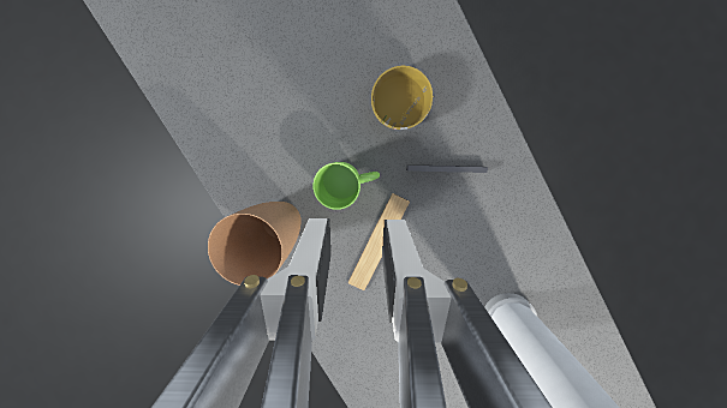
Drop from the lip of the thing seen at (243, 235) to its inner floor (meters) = 0.144
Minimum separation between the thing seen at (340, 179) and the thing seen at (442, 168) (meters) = 0.050
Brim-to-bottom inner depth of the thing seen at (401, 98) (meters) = 0.038
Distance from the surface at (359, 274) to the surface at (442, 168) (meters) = 0.238
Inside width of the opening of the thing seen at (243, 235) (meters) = 0.096
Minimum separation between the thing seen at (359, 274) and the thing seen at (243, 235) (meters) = 0.119
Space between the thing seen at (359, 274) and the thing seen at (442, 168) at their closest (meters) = 0.047
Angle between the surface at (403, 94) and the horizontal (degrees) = 0
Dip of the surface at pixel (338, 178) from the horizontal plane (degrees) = 0
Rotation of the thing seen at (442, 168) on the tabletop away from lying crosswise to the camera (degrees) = 1
